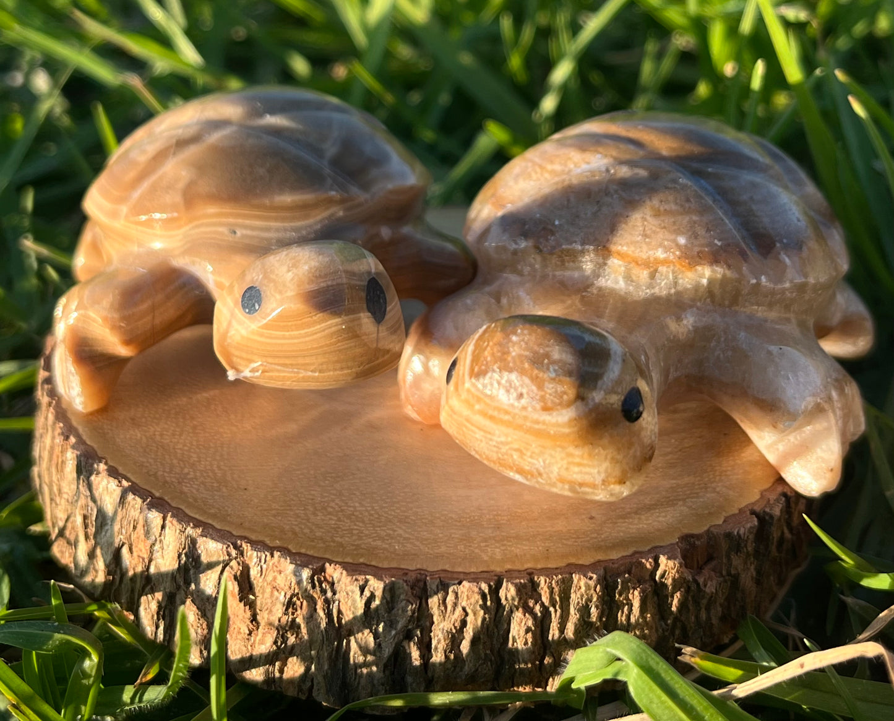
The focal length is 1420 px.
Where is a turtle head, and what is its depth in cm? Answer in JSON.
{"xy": [552, 405], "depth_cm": 16.4}
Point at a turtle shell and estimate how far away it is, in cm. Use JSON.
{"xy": [661, 215], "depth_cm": 18.0}
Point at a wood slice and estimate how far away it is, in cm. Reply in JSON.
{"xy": [394, 530], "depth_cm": 17.4}
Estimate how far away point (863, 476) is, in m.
0.21
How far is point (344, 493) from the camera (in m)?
0.18
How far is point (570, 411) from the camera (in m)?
0.16
